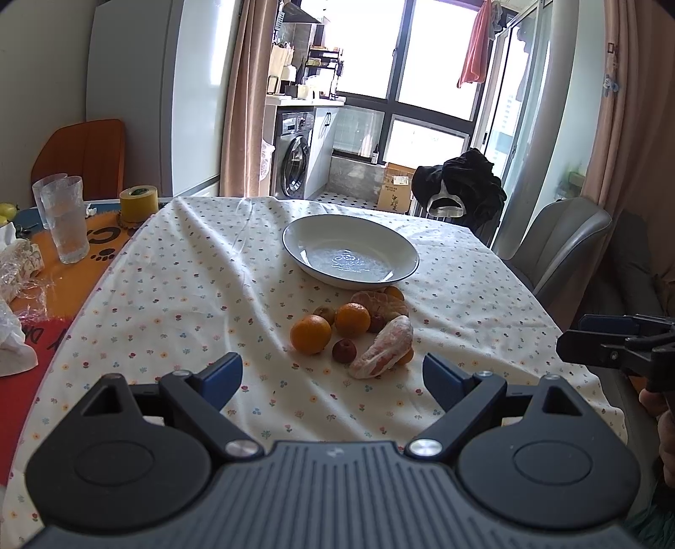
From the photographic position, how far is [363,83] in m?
2.548

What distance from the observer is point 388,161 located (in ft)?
9.404

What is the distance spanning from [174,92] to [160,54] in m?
0.164

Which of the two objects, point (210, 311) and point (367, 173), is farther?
point (367, 173)

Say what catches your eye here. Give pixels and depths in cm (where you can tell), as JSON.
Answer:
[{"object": "white plate", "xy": [303, 248]}, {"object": "yellow tape roll", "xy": [138, 205], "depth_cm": 49.4}, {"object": "peeled pomelo wedge", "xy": [386, 347], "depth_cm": 30.2}, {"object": "grey chair", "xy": [561, 240]}]

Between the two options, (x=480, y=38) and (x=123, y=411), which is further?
(x=480, y=38)

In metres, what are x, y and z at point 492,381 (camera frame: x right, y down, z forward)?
(0.053, 0.033, 0.091)

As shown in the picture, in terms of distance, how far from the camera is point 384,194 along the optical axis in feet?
8.626

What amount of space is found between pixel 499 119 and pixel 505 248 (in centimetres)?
116.7

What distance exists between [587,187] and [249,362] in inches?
58.74

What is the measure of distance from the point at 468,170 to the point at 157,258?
1.296 meters

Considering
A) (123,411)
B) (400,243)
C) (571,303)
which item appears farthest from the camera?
(571,303)

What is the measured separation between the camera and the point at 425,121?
2.547 m

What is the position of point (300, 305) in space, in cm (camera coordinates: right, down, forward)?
(-4.1, 3.0, 38.9)

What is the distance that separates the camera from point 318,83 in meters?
2.466

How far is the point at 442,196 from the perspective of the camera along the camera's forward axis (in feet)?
4.358

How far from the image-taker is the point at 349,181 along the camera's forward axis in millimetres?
3001

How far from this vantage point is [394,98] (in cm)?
250.3
